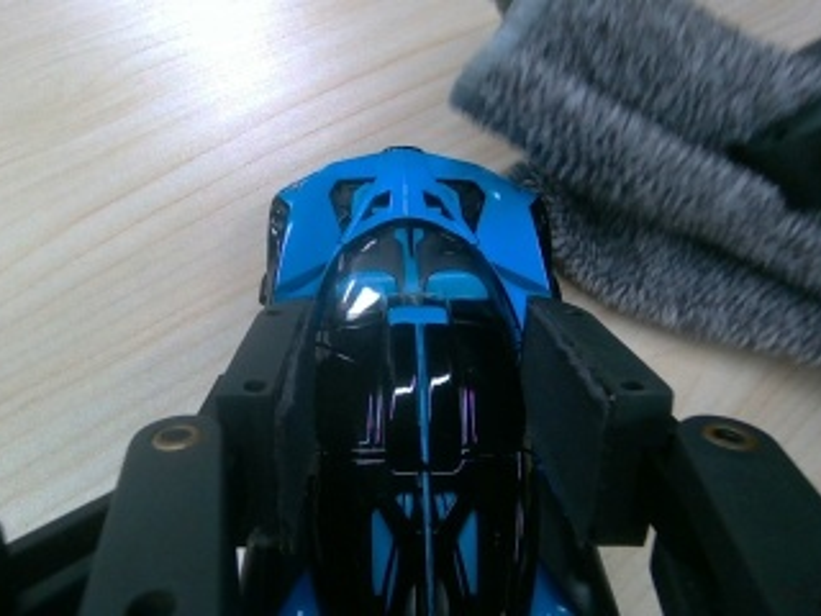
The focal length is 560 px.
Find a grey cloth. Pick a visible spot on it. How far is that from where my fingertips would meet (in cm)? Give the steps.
Where the fingertips would meet: at (414, 344), depth ≈ 11.4 cm
Grey cloth: at (622, 85), depth ≈ 12.3 cm
Forward = object depth - fingertip depth = 12.3 - 11.4 = 0.9 cm
Right of the fingertips ≈ 4.7 cm
Down from the fingertips ≈ -5.7 cm
Straight-line distance = √(forward² + right² + down²) = √(0.9² + 4.7² + (-5.7)²) = 7.4 cm
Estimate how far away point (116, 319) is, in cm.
14.4
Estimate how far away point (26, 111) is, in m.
0.178
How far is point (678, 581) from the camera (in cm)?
6.3
